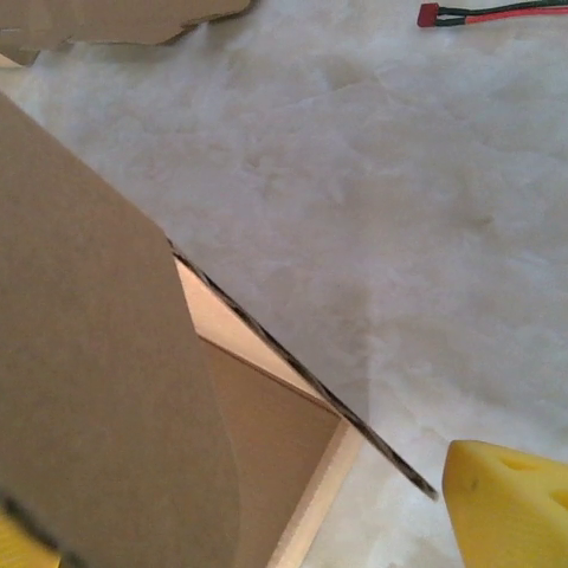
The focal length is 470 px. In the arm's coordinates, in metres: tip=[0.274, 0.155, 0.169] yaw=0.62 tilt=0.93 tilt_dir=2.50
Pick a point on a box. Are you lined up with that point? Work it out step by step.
Box: pixel (270, 450)
Spot straight below the gripper: (381, 481)
Offset right in the picture ≈ -0.057 m
Offset up in the picture ≈ 0.016 m
Picture right, in the arm's axes = (cos(yaw), sin(yaw)) = (cos(0.62), sin(0.62)) = (0.814, 0.581)
Picture up, in the arm's axes = (-sin(yaw), cos(yaw)) = (-0.581, 0.814)
Move = offset right × picture right + offset up × picture up = -0.057 × (0.814, 0.581) + 0.016 × (-0.581, 0.814) = (-0.056, -0.020) m
Target = tip + move = (0.274, 0.155) + (-0.056, -0.020) = (0.218, 0.135) m
Distance to move = √((-0.056)² + (-0.020)²) = 0.059 m
Lined up (within 0.02 m)? 0.059 ≥ 0.02, so no
